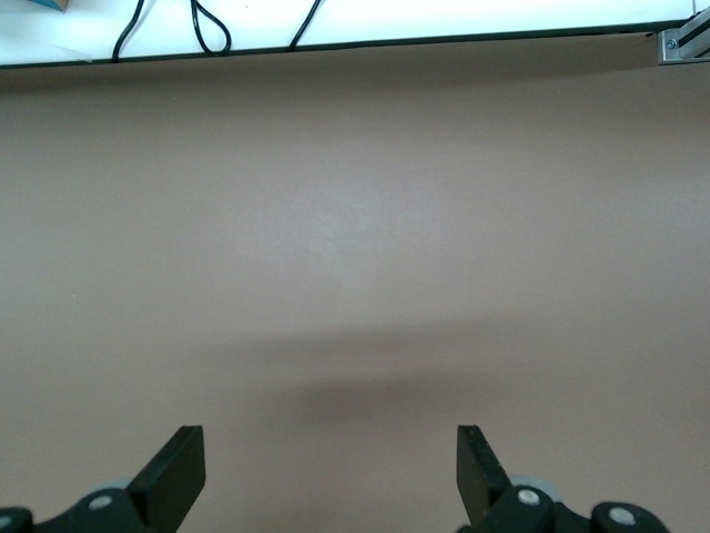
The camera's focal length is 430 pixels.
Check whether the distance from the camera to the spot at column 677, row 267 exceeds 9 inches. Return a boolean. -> true
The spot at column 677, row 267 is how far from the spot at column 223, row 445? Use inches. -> 24.4 inches
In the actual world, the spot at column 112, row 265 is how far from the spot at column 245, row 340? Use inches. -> 7.5 inches
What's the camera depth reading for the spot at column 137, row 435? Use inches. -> 21.2 inches
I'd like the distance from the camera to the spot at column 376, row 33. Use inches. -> 21.0 inches
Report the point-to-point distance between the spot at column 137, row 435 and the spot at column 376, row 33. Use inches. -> 23.1 inches
